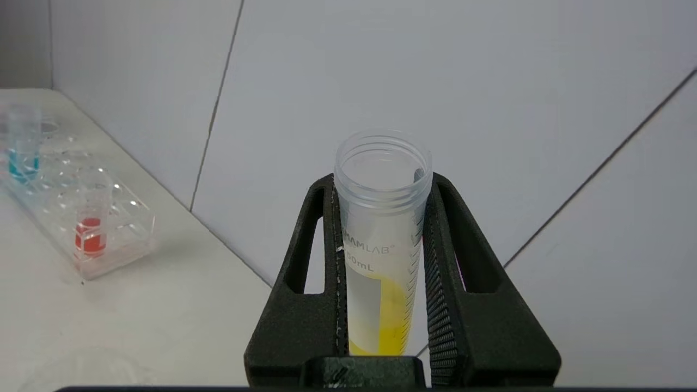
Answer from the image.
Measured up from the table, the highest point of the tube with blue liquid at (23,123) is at 12.2 cm.
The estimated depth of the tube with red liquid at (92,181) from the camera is 52.1 cm.
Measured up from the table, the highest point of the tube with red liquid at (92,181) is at 10.0 cm.
